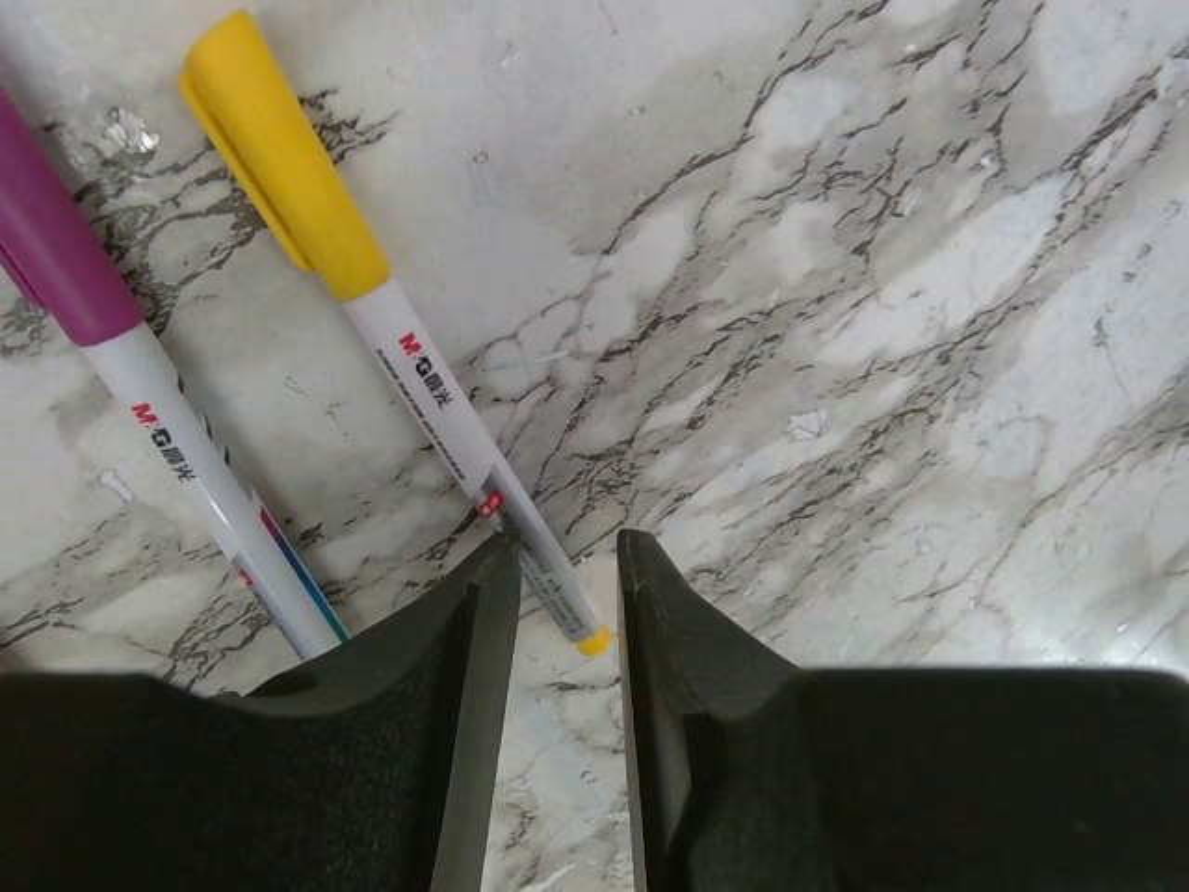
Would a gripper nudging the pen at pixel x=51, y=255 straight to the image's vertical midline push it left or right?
right
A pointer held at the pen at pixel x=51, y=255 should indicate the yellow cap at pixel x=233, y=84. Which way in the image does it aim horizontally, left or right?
right
